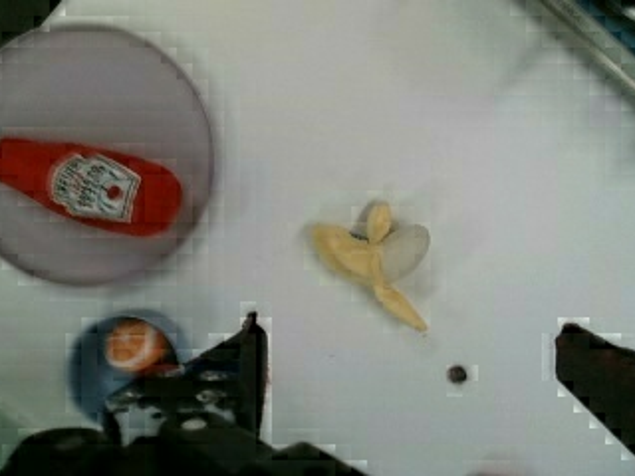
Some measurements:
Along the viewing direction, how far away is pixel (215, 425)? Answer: About 9.9 centimetres.
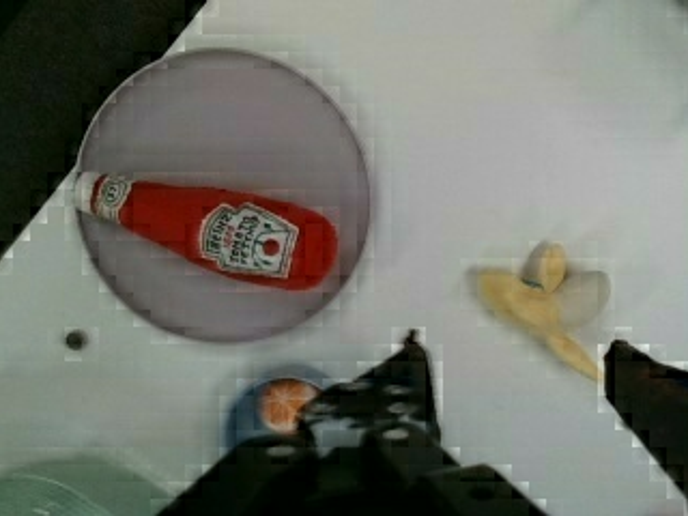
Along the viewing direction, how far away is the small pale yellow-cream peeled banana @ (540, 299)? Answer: About 56.7 centimetres.
